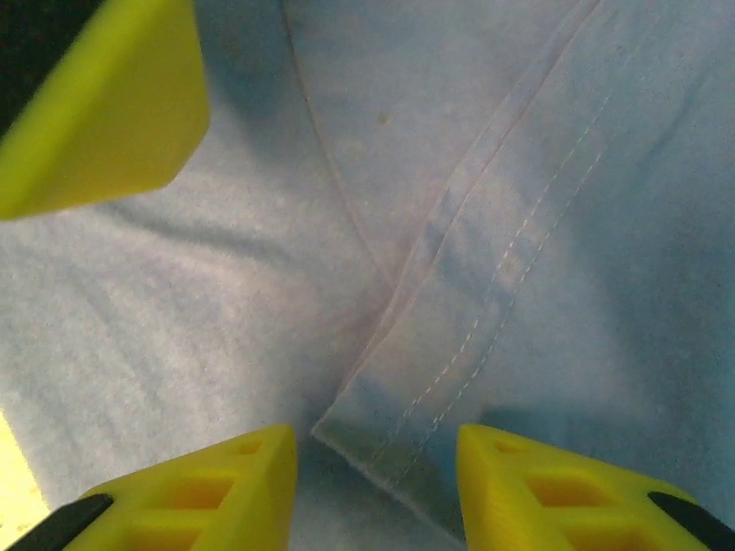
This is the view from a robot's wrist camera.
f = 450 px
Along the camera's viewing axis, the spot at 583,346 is 113 mm out.
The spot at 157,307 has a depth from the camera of 109 mm.
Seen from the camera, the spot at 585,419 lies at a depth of 110 mm.
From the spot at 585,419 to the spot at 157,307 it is 108 mm.
